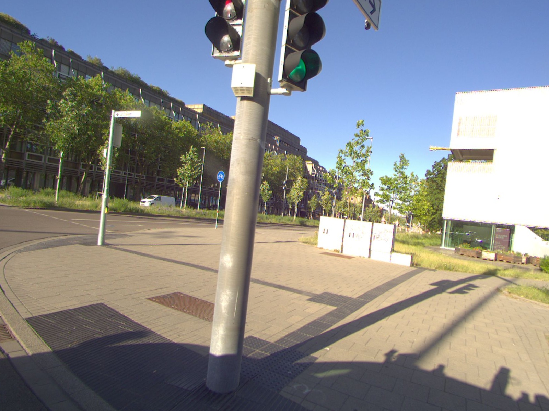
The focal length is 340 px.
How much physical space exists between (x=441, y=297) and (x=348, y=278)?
2135 millimetres

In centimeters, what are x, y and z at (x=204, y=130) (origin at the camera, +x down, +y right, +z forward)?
(-1694, -1624, 8096)

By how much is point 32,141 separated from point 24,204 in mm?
41049

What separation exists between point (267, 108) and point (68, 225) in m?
13.2

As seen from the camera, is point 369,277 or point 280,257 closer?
point 369,277

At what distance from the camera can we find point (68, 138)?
19129 mm

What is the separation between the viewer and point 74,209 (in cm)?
1915

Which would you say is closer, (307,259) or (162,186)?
(307,259)

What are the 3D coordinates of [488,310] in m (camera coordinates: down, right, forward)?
(1.95, 4.16, 6.30)

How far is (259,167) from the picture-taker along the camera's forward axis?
108 inches

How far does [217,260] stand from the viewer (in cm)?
894

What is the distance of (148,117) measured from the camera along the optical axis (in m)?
53.0

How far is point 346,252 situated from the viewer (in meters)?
14.0

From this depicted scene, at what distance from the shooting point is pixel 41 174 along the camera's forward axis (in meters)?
52.7

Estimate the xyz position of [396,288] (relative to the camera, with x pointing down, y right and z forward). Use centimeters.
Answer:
(185, 281, 762)

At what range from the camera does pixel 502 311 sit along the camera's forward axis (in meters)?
6.30

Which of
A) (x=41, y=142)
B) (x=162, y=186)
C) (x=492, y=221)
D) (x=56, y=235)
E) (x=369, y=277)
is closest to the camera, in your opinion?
(x=369, y=277)

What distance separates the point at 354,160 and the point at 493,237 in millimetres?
15489

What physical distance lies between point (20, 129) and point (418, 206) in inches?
2121

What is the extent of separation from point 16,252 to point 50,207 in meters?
12.3

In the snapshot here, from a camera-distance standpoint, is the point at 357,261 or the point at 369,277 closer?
the point at 369,277

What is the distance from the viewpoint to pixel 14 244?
841 cm

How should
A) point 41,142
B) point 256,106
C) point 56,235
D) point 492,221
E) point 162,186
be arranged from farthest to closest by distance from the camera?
point 162,186
point 41,142
point 492,221
point 56,235
point 256,106
